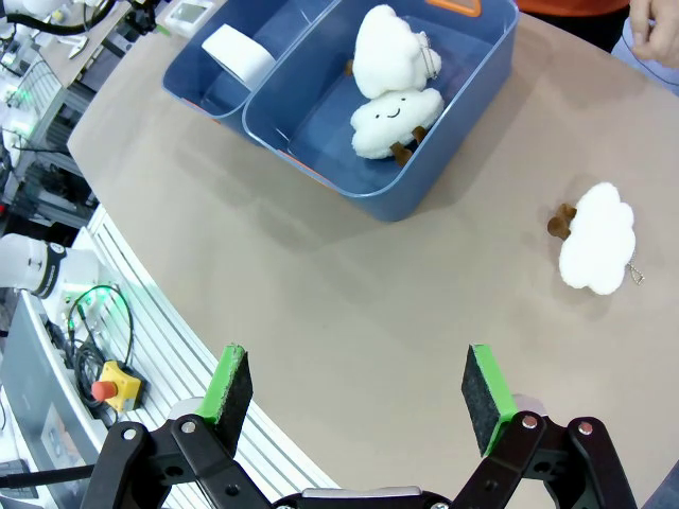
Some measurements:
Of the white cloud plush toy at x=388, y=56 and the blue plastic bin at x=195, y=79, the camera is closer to the white cloud plush toy.
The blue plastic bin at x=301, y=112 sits 45.0 cm from the camera.
